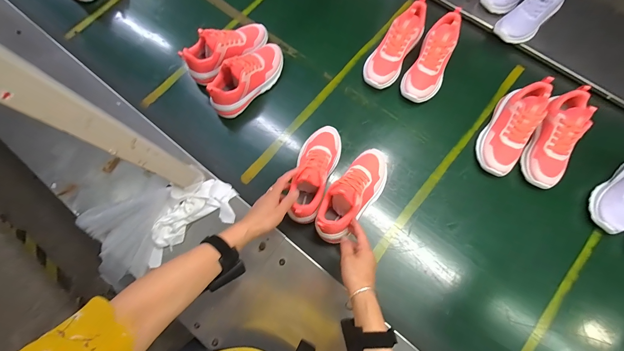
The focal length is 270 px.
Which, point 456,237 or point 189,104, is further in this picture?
point 189,104

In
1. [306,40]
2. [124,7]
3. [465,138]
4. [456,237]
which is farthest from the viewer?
[124,7]

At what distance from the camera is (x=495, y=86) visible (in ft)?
2.400

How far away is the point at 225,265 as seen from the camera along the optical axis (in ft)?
1.475

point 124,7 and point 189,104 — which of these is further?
point 124,7

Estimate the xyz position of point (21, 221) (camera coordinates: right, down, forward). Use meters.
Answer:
(-1.361, 0.218, 1.285)

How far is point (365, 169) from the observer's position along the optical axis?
0.603m

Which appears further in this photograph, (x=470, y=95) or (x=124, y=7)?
(x=124, y=7)

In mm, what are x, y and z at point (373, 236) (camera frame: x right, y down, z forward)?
(140, 138, 626)

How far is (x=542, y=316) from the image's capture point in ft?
1.917

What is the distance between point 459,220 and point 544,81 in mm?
366

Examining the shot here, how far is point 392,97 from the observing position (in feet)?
2.342

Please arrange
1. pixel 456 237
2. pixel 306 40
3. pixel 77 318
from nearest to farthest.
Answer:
pixel 77 318
pixel 456 237
pixel 306 40

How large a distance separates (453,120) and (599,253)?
0.466m

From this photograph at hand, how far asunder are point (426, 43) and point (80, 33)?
0.953 metres

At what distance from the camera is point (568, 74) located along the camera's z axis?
70.2 cm

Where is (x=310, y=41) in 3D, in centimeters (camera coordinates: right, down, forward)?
(-0.4, -37.5, 76.9)

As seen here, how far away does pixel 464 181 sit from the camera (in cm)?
65.1

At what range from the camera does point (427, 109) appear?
0.708 meters

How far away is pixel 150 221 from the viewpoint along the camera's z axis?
594mm

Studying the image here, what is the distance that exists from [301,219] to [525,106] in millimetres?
546

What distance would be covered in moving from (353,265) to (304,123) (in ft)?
1.286

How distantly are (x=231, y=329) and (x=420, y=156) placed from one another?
59.0cm
